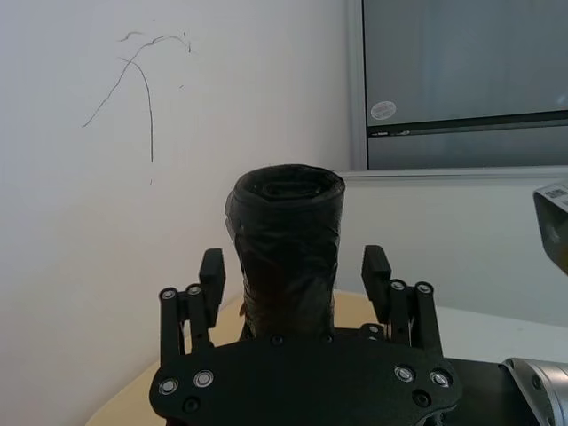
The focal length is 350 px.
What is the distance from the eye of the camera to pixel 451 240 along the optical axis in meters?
0.75

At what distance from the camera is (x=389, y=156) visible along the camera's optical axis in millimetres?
1089

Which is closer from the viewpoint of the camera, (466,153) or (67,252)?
(67,252)

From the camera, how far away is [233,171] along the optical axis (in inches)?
20.80

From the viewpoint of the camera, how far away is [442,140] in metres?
1.01

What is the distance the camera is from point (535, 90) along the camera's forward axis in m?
0.90

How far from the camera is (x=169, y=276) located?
439 millimetres

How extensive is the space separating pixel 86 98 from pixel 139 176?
0.09 meters

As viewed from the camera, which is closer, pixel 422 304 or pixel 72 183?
pixel 422 304

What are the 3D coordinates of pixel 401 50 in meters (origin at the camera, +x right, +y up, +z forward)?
(0.345, 0.478, 1.009)

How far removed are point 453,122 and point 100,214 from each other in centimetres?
97.0

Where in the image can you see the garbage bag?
(284,240)

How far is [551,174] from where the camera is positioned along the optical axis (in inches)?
25.79

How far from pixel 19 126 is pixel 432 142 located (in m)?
1.01

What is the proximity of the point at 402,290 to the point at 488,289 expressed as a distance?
2.308 ft

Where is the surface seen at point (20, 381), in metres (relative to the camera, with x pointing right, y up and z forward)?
(-0.221, -0.141, 0.292)

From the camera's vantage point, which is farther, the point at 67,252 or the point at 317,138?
the point at 317,138

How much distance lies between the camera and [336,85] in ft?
2.98
